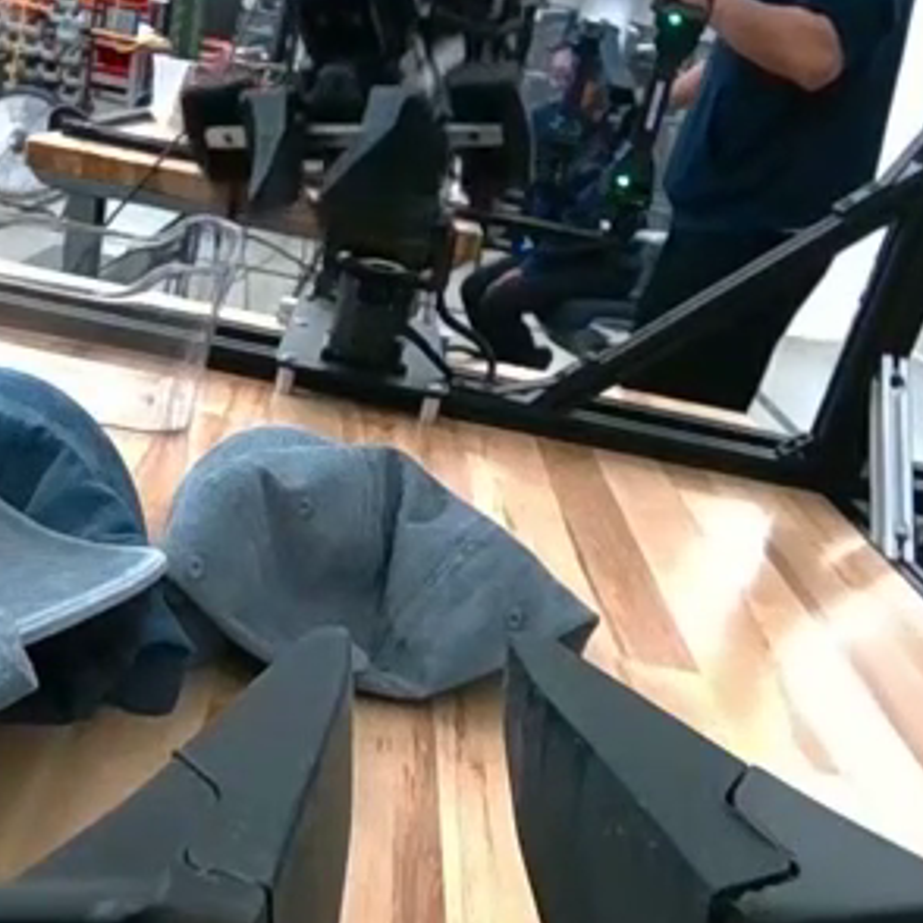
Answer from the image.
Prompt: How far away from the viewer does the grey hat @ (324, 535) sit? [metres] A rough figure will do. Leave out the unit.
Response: 0.42

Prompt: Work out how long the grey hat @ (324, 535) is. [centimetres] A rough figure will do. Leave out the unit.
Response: 18

